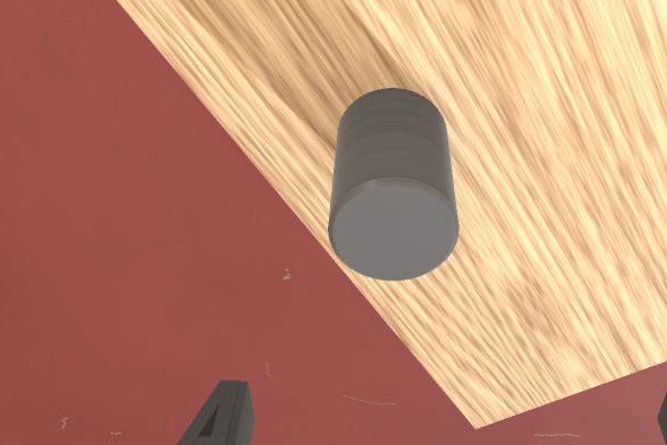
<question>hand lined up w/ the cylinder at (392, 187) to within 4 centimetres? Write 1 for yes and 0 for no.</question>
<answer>1</answer>
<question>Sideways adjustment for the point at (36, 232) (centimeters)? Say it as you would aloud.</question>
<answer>Left eleven centimetres</answer>
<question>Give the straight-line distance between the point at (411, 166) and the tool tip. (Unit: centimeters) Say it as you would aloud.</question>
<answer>Five centimetres</answer>
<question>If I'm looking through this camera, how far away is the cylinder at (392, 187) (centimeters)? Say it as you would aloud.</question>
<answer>Fifteen centimetres</answer>
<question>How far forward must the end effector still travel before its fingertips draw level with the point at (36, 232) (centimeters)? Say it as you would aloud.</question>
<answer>Eight centimetres</answer>
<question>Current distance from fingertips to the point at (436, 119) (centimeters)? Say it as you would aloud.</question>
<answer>Seven centimetres</answer>
